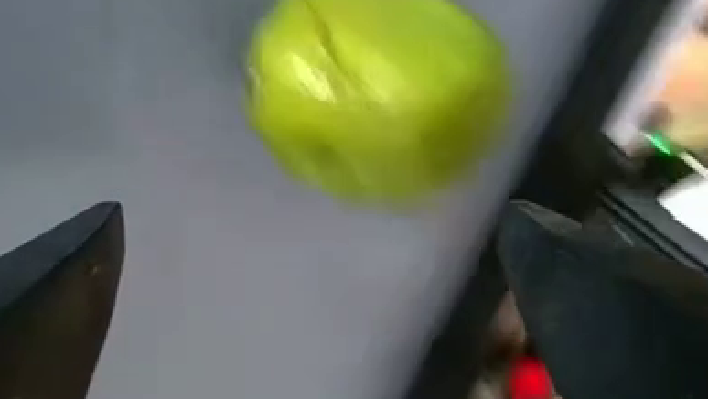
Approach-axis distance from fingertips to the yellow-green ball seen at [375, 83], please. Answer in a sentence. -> In the pointing direction, the distance still to close between the jaws and the yellow-green ball seen at [375, 83] is 0.6 in.
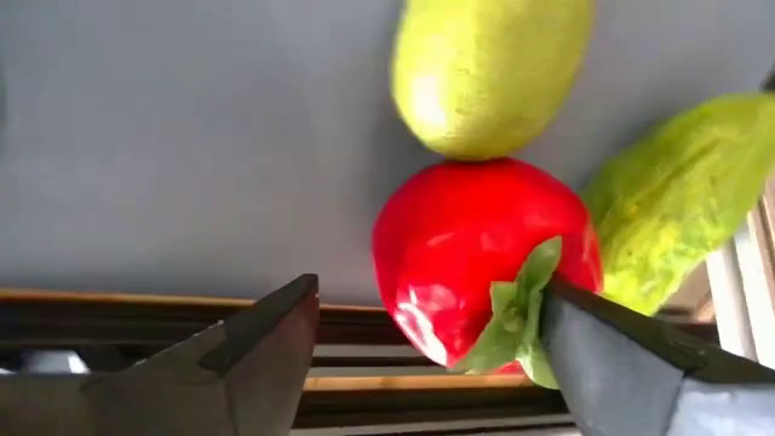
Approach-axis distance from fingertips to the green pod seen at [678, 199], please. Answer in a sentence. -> In the pointing direction, the distance still to close between the jaws and the green pod seen at [678, 199] is 1.1 in.
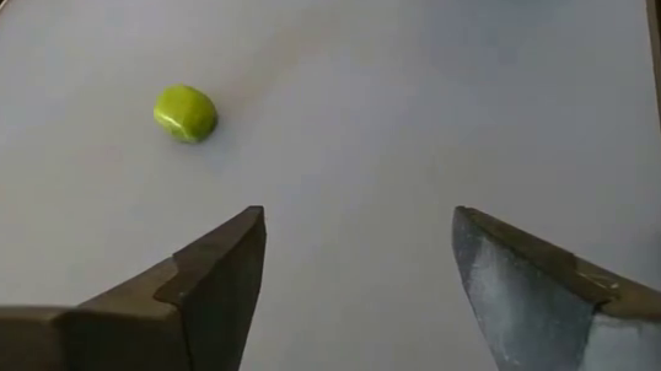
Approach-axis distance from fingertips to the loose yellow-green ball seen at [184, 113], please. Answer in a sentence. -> In the pointing direction, the distance still to close between the jaws and the loose yellow-green ball seen at [184, 113] is 8.9 in.
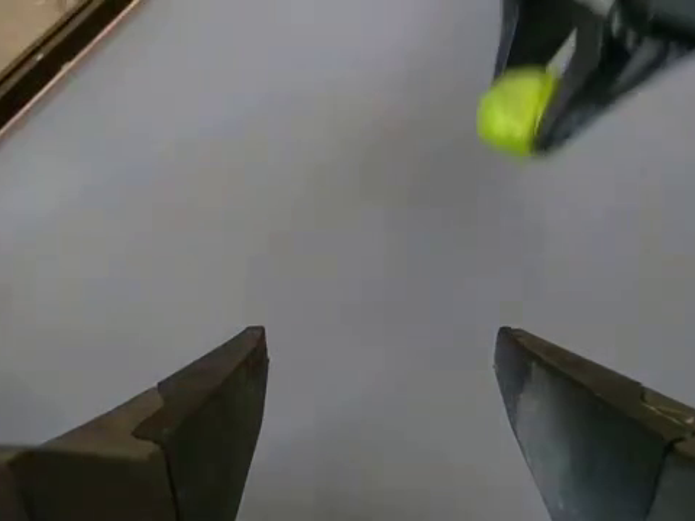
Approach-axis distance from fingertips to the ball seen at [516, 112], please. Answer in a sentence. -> In the pointing direction, the distance still to close between the jaws and the ball seen at [516, 112] is 5.9 in.
